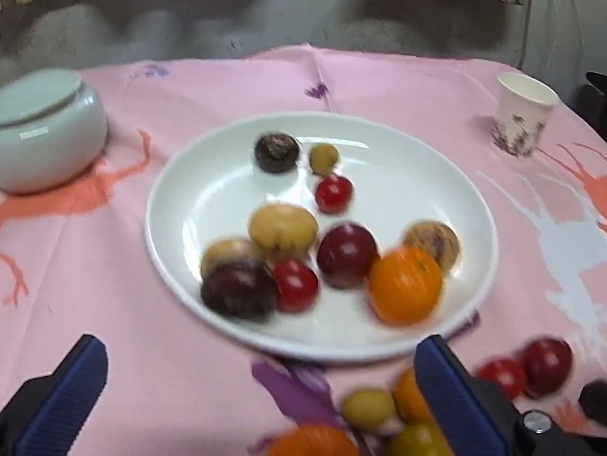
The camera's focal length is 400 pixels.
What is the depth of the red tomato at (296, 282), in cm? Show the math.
True size: about 3.1 cm
Edges: (293, 259), (300, 312)
Apparent size = sqrt((300 - 293)^2 + (312 - 259)^2) = 53 px
Distance from the camera = focal length * true size / apparent size = 400 * 3.1 / 53 = 23.4 cm
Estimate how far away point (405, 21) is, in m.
0.918
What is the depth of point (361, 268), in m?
0.238
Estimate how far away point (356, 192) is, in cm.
33.1
